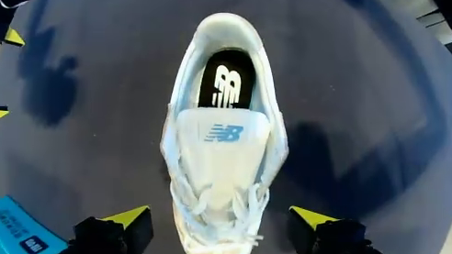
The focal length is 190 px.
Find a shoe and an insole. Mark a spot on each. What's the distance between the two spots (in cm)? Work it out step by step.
Shoe: at (225, 138), depth ≈ 14.6 cm
Insole: at (229, 76), depth ≈ 17.7 cm
Difference across the image ≈ 5.8 cm
Depth difference = 17.7 − 14.6 = 3.1 cm
Distance = √(difference across the image² + depth difference²) = √(5.8² + 3.1²) = 6.6 cm
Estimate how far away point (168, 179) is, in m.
0.249
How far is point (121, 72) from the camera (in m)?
0.254
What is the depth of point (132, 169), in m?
0.252
